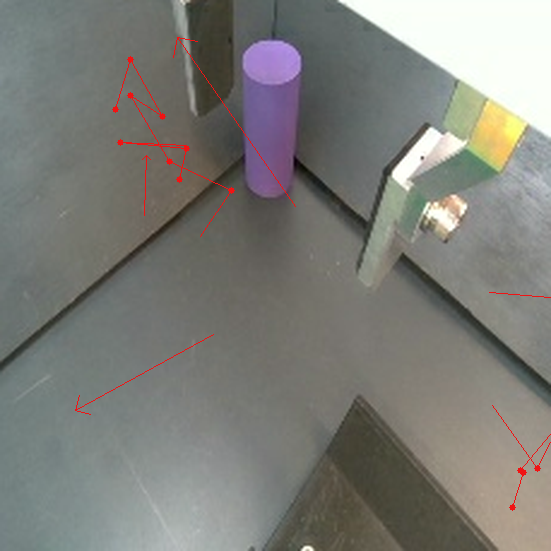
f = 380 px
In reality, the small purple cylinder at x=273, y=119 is 4.6 cm wide.
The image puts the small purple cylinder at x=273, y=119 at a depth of 32.1 cm.
